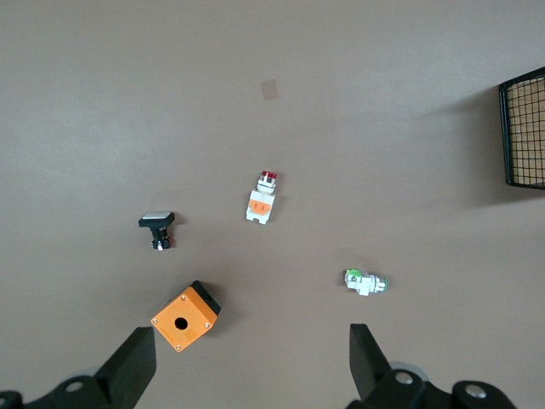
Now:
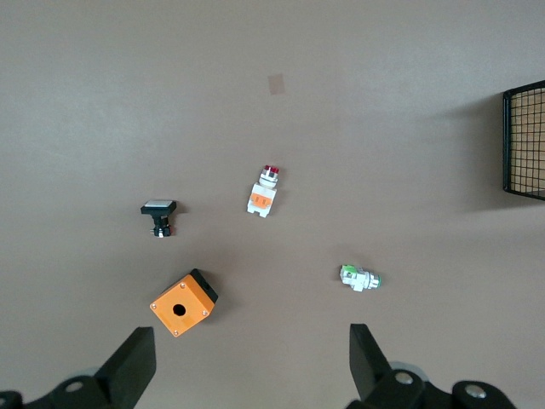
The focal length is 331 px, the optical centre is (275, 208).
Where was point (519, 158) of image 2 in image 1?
[520, 150]
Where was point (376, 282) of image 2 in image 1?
[382, 285]
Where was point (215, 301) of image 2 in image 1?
[217, 313]
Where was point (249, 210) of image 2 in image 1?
[249, 218]
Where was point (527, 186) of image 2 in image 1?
[531, 177]
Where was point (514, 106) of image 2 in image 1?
[511, 98]
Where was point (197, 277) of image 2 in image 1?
[199, 289]
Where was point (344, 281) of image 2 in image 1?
[349, 286]
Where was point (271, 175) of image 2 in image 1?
[268, 181]
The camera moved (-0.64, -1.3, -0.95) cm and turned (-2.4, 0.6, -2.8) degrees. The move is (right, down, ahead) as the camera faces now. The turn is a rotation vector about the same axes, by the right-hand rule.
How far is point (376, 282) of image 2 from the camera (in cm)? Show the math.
Same point in image 1: (382, 285)
Lens distortion: small
With the camera's turn undone = (382, 285) rotated by (2.4, -0.6, 2.8) degrees = (374, 275)
Shift in y = 275 − 282 = -7 px, too small to triangulate
Estimated depth ≈ 54.5 cm
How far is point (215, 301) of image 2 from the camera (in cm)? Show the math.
Same point in image 1: (217, 313)
Lens distortion: small
With the camera's turn undone = (217, 313) rotated by (2.4, -0.6, 2.8) degrees = (209, 295)
Shift in x = 209 − 215 = -6 px, too small to triangulate
Estimated depth ≈ 57.5 cm
